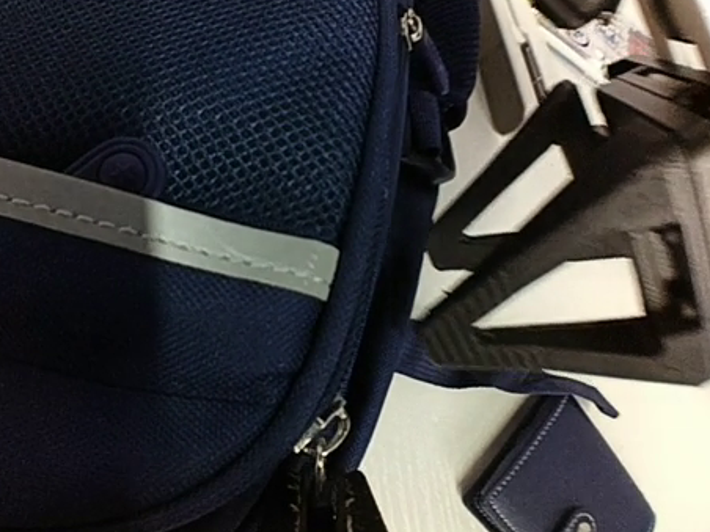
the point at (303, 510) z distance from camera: 80 millimetres
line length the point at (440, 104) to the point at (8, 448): 177 millimetres
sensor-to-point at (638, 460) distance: 265 millimetres
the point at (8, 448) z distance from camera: 72 millimetres
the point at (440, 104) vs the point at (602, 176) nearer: the point at (602, 176)
